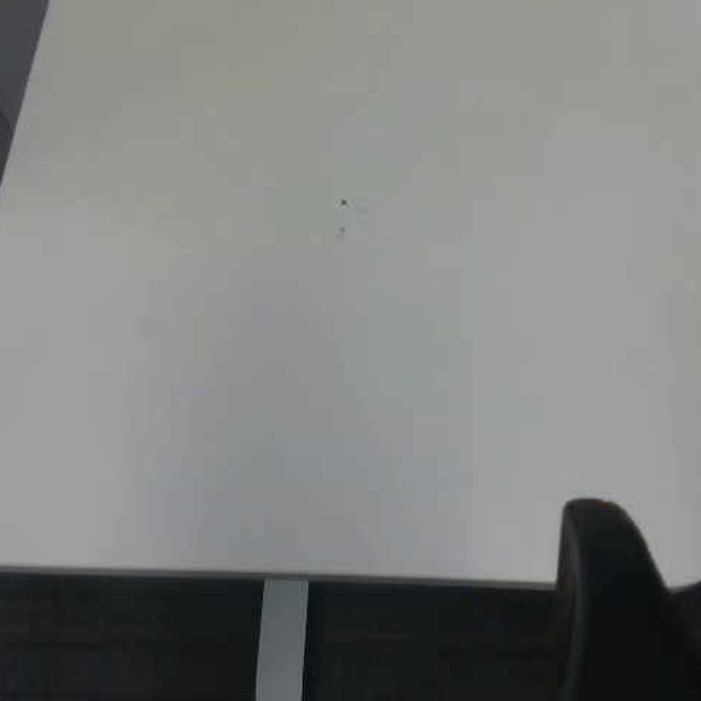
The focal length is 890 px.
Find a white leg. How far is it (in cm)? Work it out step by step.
Position in the image: (282, 641)
Opposite edges: (259, 639), (304, 642)
Apparent size = √((304 − 259)² + (642 − 639)²) = 45 px
Actual size ≈ 6.1 cm
Depth = focal length × actual size / apparent size = 890 × 6.1 / 45 = 120.6 cm
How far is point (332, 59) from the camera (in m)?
0.63
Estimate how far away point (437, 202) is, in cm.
57.2
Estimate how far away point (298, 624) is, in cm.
121.8
